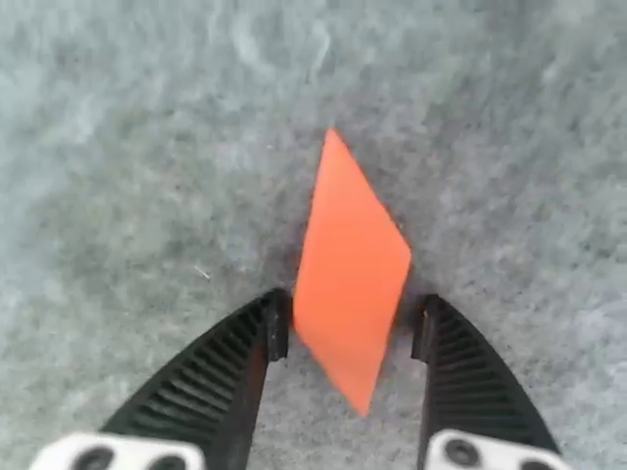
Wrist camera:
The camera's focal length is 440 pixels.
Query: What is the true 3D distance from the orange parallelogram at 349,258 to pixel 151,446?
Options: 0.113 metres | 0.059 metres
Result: 0.059 metres
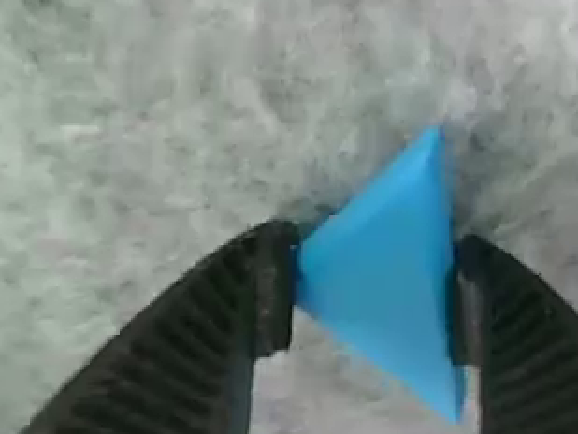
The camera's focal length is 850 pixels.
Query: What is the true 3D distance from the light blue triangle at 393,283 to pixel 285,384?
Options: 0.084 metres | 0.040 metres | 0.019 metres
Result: 0.040 metres
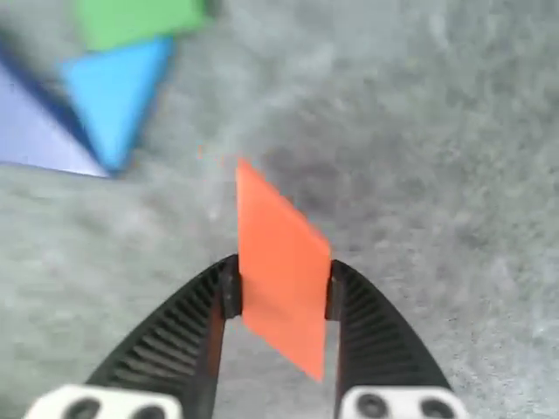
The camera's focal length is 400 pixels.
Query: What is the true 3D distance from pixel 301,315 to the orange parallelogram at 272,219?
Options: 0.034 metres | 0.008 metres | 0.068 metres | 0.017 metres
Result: 0.034 metres
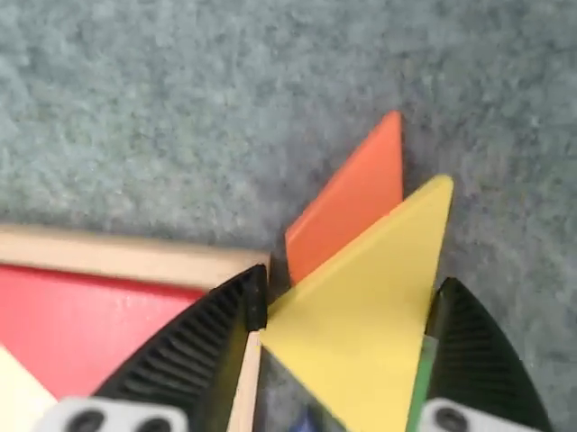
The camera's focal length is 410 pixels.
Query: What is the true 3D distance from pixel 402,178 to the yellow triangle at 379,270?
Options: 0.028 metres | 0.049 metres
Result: 0.028 metres
